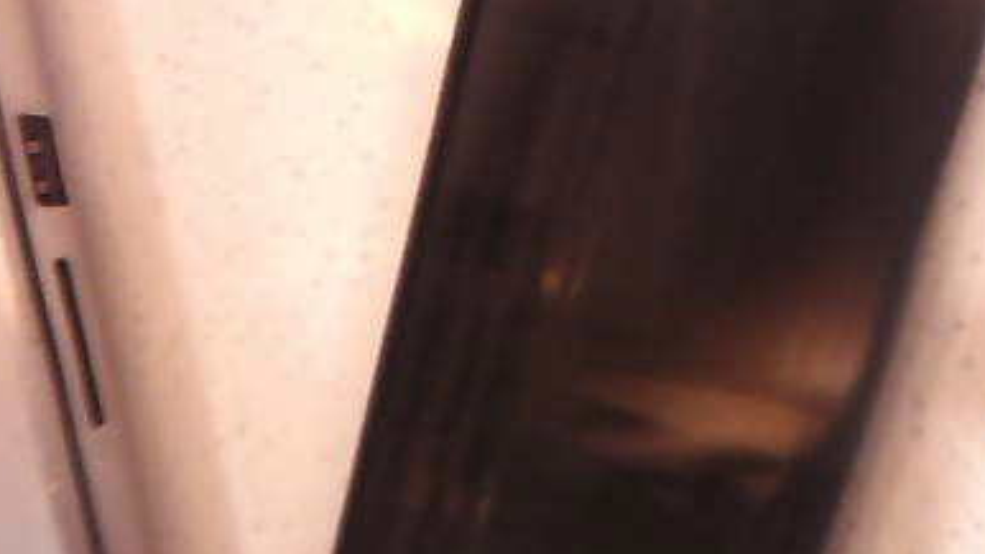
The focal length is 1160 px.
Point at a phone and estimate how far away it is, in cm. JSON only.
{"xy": [718, 42], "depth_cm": 13.0}
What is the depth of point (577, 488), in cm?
14.2
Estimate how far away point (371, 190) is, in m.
0.17
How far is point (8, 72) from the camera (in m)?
0.16
